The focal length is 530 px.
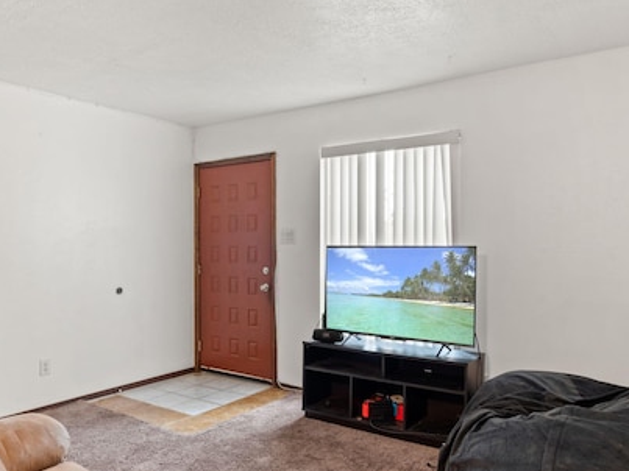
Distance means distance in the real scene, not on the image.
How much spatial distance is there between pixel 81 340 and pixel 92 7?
9.14ft

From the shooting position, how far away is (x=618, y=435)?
6.80 ft

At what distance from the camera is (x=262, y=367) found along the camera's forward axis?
15.9 ft

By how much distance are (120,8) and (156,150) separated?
2448mm

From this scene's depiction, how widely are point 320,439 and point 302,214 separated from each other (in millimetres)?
1891

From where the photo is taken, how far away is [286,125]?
15.4 ft

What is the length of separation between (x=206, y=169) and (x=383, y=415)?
2.93m

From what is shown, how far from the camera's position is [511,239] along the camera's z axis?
11.7ft

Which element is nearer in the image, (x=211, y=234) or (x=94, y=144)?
(x=94, y=144)

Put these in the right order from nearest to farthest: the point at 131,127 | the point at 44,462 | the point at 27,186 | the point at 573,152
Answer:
the point at 44,462, the point at 573,152, the point at 27,186, the point at 131,127

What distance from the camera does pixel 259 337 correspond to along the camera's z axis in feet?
15.9

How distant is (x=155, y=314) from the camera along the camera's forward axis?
4.92 meters

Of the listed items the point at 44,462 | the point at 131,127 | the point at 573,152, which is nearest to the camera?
the point at 44,462

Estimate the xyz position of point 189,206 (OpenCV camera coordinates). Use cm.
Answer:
(-125, -29, 528)

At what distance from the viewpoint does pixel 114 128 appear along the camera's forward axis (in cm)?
457

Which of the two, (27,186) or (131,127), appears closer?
(27,186)

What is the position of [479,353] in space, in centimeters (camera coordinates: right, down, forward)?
(109, 78, 353)

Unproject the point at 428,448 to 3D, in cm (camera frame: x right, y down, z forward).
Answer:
(70, 131, 329)

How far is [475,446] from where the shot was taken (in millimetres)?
2384

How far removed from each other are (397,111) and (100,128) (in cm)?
248

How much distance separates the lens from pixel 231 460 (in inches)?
122

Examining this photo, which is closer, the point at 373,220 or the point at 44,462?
the point at 44,462

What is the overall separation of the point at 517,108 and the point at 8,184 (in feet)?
11.9
